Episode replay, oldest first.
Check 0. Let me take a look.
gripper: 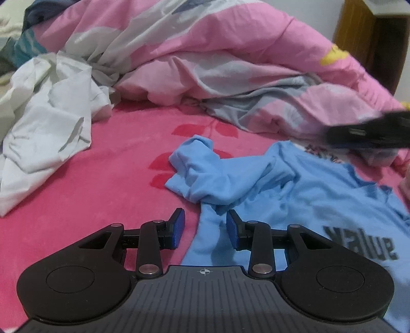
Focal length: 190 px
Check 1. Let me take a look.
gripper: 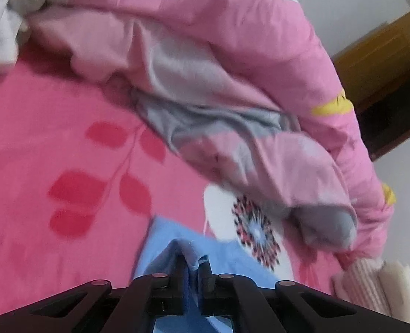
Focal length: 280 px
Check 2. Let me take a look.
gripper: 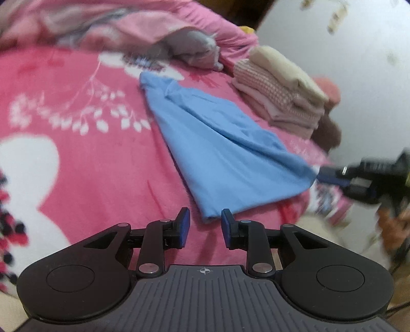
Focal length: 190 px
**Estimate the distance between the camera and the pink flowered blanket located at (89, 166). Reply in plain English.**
Its depth is about 6.1 inches.

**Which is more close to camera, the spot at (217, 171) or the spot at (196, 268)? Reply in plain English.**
The spot at (196, 268) is closest.

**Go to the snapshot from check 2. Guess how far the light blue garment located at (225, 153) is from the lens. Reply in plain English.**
It's 9.5 inches away.

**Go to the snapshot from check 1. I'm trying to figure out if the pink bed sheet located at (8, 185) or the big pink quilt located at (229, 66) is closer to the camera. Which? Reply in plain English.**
Closer: the pink bed sheet

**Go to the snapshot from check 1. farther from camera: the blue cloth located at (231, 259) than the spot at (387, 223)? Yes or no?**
No

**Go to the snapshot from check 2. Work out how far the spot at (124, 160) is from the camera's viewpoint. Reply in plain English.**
7.2 inches from the camera.

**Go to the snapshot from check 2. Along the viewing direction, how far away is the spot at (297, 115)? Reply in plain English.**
Approximately 21.6 inches.

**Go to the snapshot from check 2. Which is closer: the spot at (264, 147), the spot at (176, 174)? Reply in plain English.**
Should be the spot at (176, 174).

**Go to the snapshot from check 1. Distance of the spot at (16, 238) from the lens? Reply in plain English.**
The camera is 6.0 inches from the spot at (16, 238).

